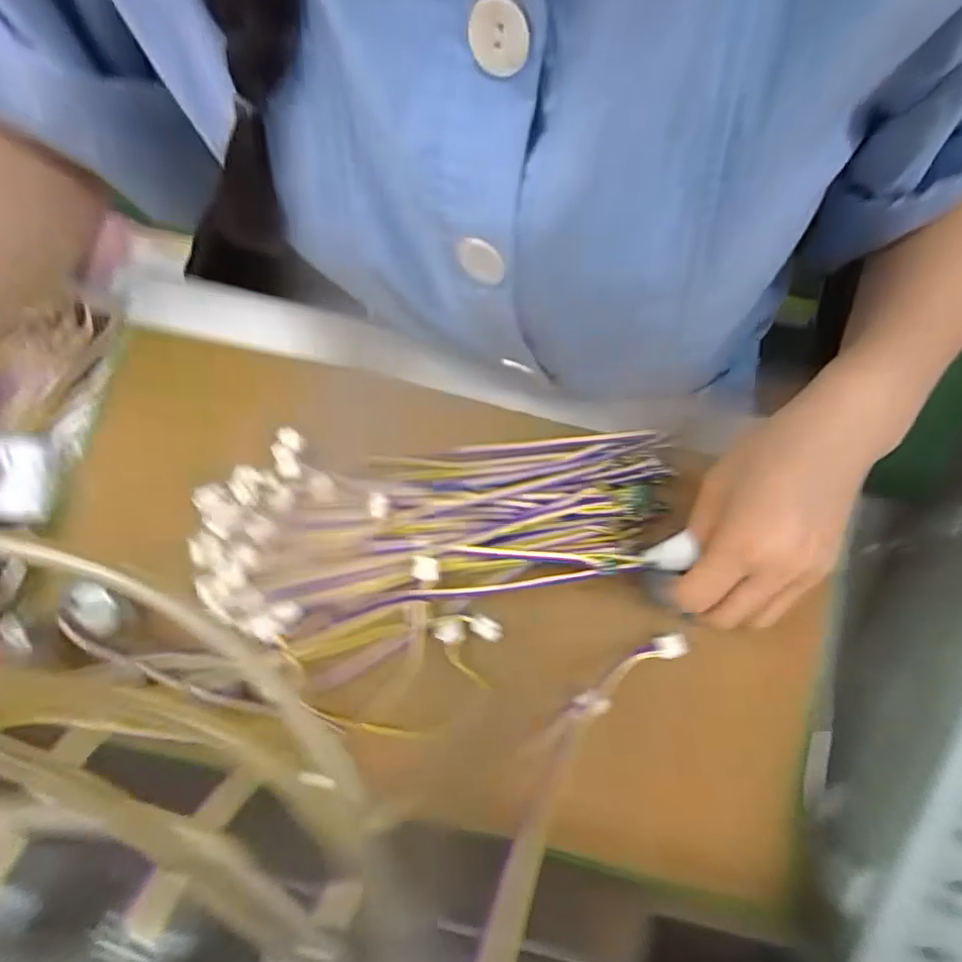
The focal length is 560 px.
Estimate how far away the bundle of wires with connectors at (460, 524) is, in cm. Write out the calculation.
Opposite edges: (189, 555), (665, 452)
Physical size ~ 27.7 cm
Size in pixels = sqrt((665 - 189)**2 + (555 - 452)**2) = 487 px
Depth = focal length * physical size / size in pixels = 560 * 27.7 / 487 = 31.9 cm
